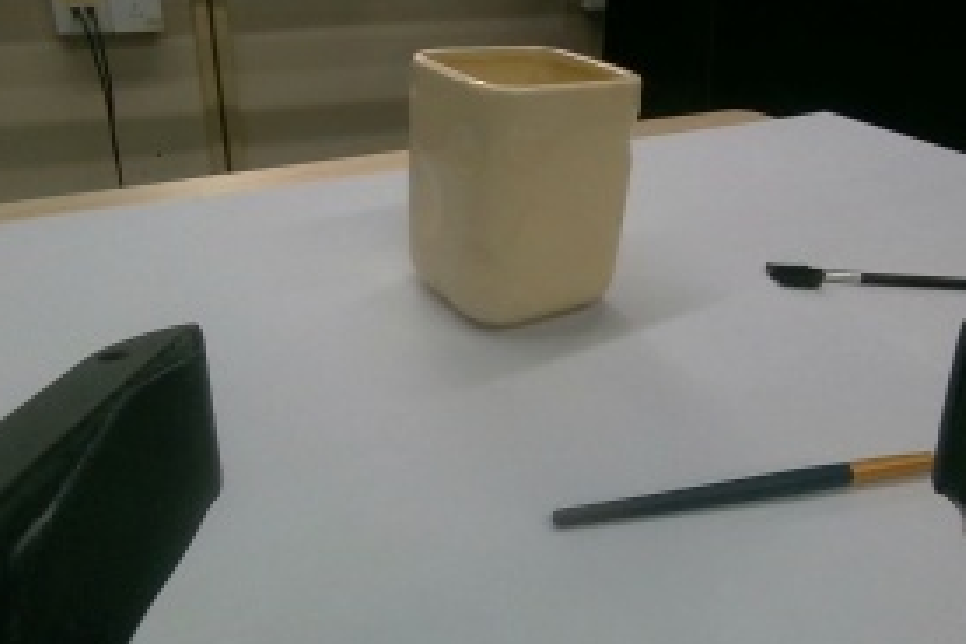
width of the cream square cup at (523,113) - 9.8cm
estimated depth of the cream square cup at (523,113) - 29.2cm
